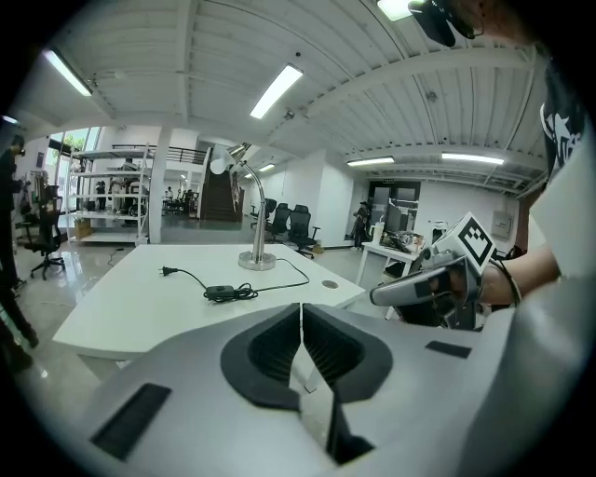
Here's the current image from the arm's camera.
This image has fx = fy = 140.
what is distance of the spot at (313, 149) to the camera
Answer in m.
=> 3.62m
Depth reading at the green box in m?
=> no green box visible
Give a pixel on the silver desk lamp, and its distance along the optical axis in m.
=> (261, 224), 0.53m
